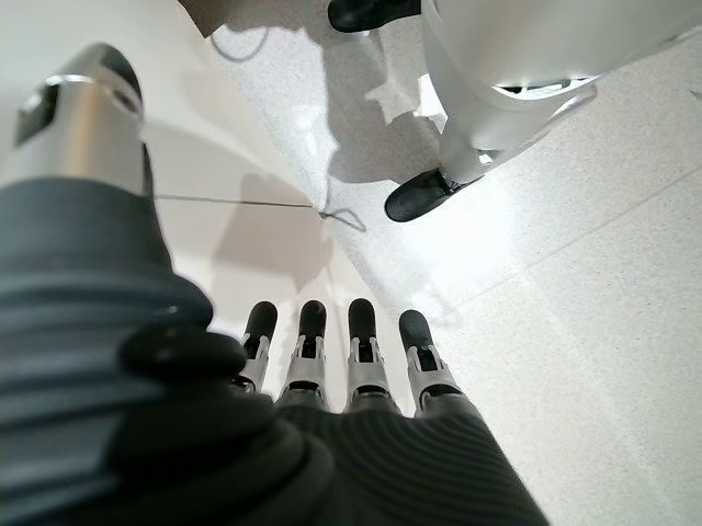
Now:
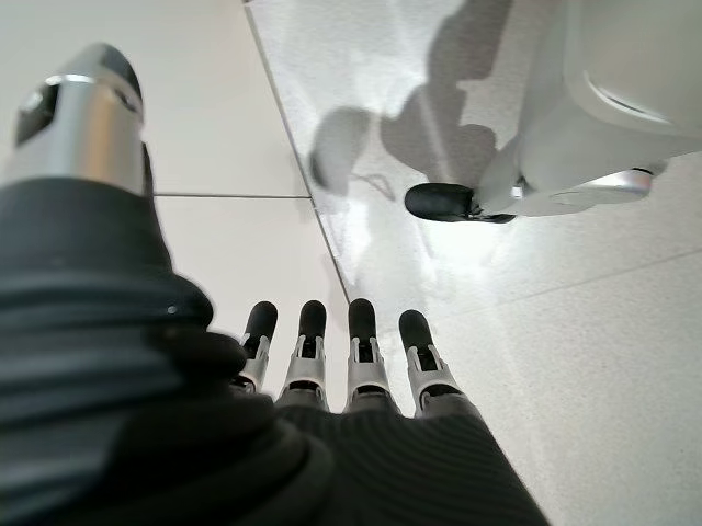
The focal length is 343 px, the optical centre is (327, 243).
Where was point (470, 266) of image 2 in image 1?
[488, 237]
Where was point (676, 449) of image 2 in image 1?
out of view
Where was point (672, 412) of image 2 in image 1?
out of view
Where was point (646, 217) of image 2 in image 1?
[643, 147]
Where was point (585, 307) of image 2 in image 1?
[612, 248]
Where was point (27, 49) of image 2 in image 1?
[26, 57]
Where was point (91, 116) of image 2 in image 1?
on the gripper
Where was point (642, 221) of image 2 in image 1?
[640, 152]
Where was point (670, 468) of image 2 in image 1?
out of view
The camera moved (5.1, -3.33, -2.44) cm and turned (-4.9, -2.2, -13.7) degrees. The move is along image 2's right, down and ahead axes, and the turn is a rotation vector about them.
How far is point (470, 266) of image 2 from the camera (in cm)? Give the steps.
In image 1: (488, 237)
Lens distortion: small
With the camera's turn undone = (488, 237) rotated by (4.9, 2.2, 13.7) degrees = (505, 248)
Shift in x = 505 - 470 = 35 px
Pixels from centre = 505 - 327 = 178 px
Depth = (focal length × move right - pixels from centre × move ahead) / shift = (343 × 5.1 - 178 × (-2.44)) / 35 = (1749.3 - (-434.32)) / 35 = 2183.62 / 35 = 62.4 cm
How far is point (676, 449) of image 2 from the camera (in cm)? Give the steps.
In image 1: out of view, so can't triangulate
Estimated depth ≈ 58.8 cm
